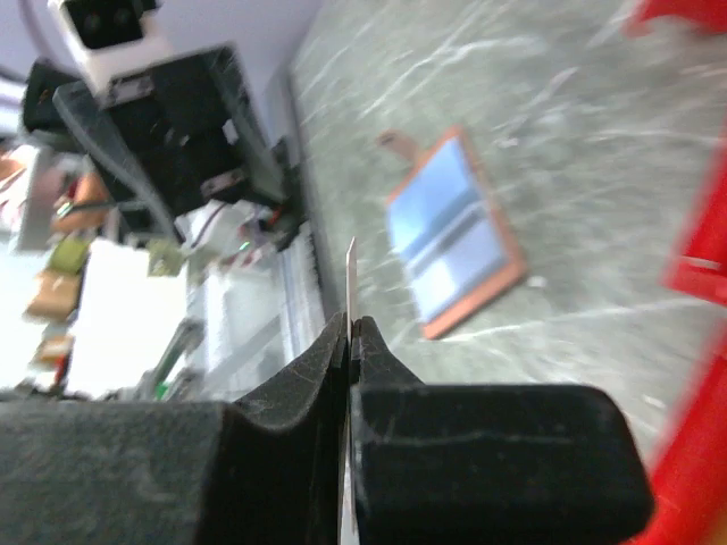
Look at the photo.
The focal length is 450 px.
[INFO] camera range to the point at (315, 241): 0.57 meters
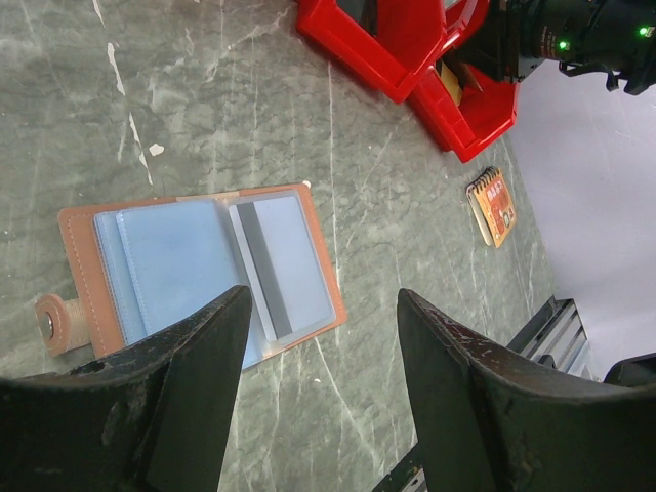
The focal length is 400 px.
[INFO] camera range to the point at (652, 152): 0.56 meters
